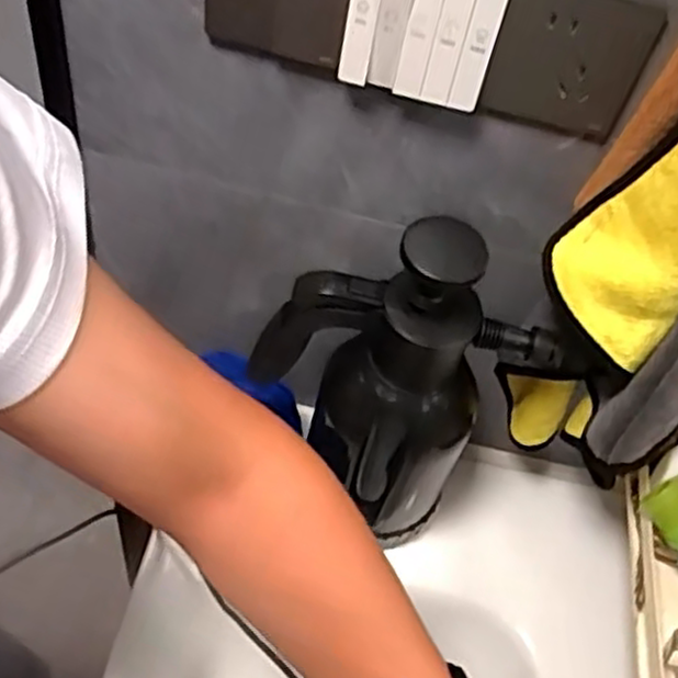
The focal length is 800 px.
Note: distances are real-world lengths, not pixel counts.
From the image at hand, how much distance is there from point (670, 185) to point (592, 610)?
0.393 metres

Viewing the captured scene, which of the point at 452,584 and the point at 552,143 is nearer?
the point at 552,143

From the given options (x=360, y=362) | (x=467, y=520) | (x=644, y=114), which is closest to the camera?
(x=644, y=114)

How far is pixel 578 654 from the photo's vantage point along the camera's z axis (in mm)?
659

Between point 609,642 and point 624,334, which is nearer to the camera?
point 624,334

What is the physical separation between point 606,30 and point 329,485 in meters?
0.299

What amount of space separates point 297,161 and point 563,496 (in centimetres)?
41.4

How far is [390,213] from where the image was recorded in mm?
592

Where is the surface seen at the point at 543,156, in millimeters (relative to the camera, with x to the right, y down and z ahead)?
(135, -118, 531)

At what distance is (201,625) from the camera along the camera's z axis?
65.3 cm

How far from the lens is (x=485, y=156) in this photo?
1.778 feet

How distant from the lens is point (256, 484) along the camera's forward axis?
0.408 m

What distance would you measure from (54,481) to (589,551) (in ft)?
3.995

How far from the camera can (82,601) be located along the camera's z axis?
4.874 feet

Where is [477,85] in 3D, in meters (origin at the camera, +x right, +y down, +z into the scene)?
(0.083, -0.150, 0.485)

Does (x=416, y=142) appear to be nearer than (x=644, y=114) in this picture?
No

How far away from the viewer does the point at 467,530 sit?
2.411 feet

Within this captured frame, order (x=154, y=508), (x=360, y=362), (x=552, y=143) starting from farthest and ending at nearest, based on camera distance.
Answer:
1. (x=360, y=362)
2. (x=552, y=143)
3. (x=154, y=508)

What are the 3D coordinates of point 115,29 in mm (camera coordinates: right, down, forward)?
(-139, -193, 521)

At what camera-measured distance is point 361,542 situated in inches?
16.91

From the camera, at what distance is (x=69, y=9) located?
51.5 cm

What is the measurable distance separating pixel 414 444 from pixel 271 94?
0.283 m

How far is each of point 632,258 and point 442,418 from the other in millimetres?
182
